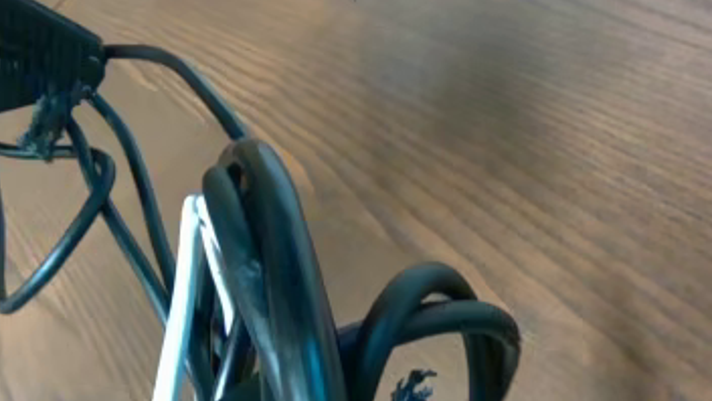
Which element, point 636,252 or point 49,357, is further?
point 49,357

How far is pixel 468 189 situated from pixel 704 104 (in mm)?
131

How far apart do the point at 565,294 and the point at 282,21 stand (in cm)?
34.2

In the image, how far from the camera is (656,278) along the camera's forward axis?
1.050 ft

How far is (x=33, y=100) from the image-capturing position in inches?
7.93

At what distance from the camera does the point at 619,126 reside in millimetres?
373

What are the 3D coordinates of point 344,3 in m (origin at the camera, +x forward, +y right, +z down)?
(0.536, -0.010, -0.159)

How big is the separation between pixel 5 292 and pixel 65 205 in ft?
0.28

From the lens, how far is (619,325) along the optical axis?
31.4cm

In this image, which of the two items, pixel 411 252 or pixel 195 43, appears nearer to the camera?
pixel 411 252

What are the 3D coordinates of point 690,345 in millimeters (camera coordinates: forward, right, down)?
(298, 148, 65)

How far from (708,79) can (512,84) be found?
0.351ft

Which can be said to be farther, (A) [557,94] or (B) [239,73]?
(B) [239,73]

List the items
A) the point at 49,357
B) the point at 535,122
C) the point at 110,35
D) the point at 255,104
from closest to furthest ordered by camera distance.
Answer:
the point at 535,122 < the point at 49,357 < the point at 255,104 < the point at 110,35

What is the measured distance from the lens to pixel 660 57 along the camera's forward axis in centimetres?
38.9

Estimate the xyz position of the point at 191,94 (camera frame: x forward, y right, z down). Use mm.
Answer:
(552, -140, -90)

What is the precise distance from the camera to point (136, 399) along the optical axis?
399 millimetres

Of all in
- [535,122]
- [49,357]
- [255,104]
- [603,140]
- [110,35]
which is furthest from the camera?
[110,35]

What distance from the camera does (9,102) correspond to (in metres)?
0.20

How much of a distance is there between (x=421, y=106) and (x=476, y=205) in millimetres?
91

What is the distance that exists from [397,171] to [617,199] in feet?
0.43

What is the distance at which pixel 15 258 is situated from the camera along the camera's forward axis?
52.7 cm

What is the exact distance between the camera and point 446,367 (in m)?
0.34
